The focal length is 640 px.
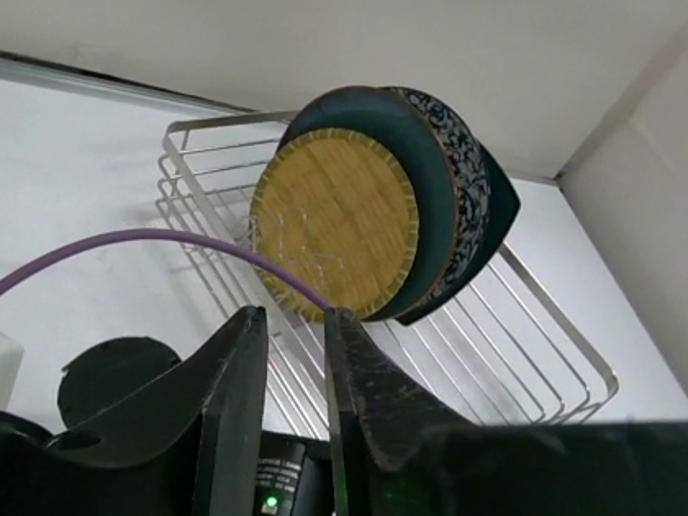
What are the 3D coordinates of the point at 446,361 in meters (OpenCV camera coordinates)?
(0.108, 0.110, 0.690)

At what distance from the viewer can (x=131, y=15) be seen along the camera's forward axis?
668 millimetres

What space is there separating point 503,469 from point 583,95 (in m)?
1.063

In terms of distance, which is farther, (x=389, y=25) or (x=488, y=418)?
(x=389, y=25)

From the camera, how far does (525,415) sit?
27.41 inches

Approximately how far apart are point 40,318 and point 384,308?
0.938 ft

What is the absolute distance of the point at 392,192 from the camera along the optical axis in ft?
1.825

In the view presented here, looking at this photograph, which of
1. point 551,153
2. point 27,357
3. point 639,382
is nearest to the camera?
point 27,357

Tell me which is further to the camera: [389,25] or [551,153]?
[551,153]

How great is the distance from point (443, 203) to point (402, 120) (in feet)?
0.255

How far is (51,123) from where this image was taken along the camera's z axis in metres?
0.626

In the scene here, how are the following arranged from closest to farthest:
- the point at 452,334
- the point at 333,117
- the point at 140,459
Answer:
the point at 140,459, the point at 333,117, the point at 452,334

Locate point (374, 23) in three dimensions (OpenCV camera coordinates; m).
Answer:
(0.036, -0.284, 0.772)

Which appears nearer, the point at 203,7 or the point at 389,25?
the point at 203,7

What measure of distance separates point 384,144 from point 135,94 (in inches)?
13.00

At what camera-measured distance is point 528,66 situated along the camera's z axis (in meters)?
0.911

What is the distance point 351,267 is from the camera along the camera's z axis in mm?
580

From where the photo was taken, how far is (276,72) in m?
0.786

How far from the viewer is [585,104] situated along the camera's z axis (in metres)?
1.013

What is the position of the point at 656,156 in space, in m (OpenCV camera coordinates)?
(0.476, -0.155, 0.990)

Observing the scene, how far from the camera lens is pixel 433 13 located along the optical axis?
0.788 metres

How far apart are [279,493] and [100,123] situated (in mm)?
476

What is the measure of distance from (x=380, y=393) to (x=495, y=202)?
49.3 cm
